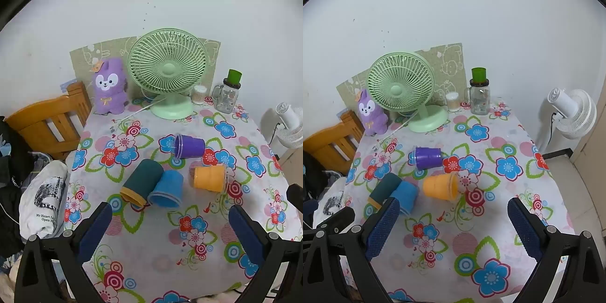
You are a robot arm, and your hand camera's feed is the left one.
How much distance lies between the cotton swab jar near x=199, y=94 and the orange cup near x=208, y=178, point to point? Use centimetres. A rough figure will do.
39 cm
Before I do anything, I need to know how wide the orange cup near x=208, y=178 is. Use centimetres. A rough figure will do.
7 cm
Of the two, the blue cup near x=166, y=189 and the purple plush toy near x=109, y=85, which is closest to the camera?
the blue cup
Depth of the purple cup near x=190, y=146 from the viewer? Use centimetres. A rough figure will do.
37 cm
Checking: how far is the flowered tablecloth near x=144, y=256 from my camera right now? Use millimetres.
268 mm
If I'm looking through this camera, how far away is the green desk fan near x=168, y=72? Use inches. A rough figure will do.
13 in
